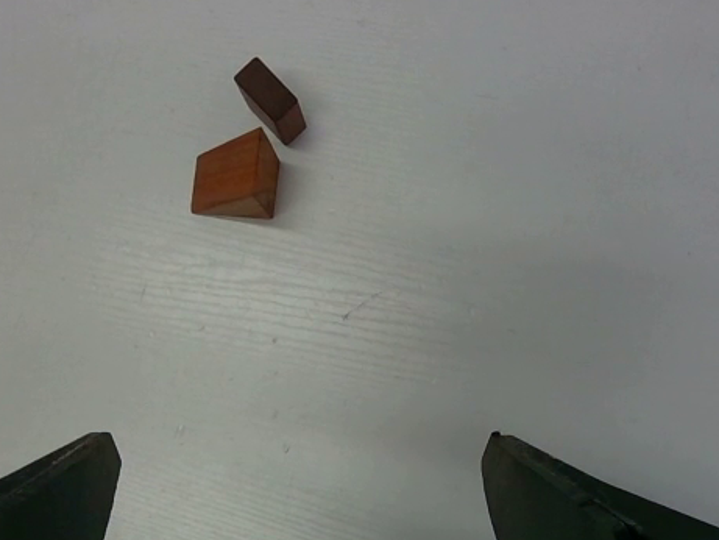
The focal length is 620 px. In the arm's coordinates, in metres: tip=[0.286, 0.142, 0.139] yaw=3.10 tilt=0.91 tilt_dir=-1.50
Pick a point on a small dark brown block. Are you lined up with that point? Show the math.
Small dark brown block: pixel (267, 97)
Where the gripper would land if lowered vertically: (344, 420)
Error right in the image ≈ -0.030 m
Error up in the image ≈ 0.141 m
Image right, in the arm's axes = (cos(yaw), sin(yaw)) = (cos(3.10), sin(3.10)) = (-0.999, 0.042)
Image up, in the arm's axes = (-sin(yaw), cos(yaw)) = (-0.042, -0.999)
Move = error right × image right + error up × image up = -0.030 × (-0.999, 0.042) + 0.141 × (-0.042, -0.999) = (0.024, -0.142) m
Target = tip + move = (0.286, 0.142) + (0.024, -0.142) = (0.310, 0.000) m
Distance to move = √(0.024² + (-0.142)²) = 0.144 m
Lined up (within 0.02 m)? 0.144 ≥ 0.02, so no
